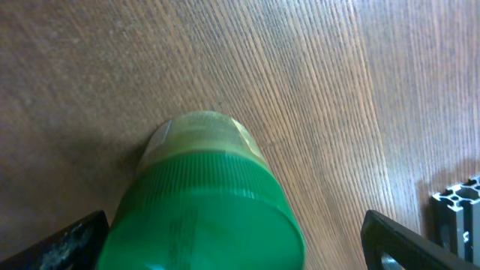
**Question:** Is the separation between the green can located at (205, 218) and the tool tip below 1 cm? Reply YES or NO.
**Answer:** NO

